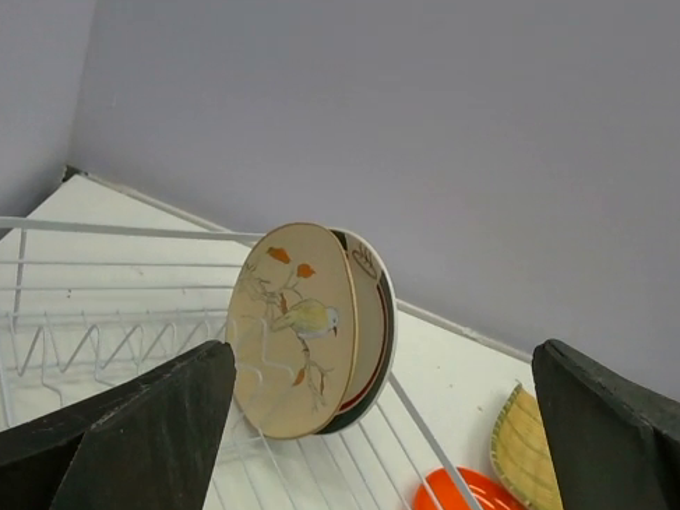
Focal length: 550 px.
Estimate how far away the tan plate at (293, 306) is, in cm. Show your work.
Physical span ≈ 20.0 cm
Edges: (291, 224), (291, 438)
Span in the image = 438 - 224 = 214 px
Distance from the camera = focal length · physical span / span in the image = 550 · 20.0 / 214 = 51.4 cm
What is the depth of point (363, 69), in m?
0.65
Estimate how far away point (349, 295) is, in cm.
46.9
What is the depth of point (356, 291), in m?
0.48
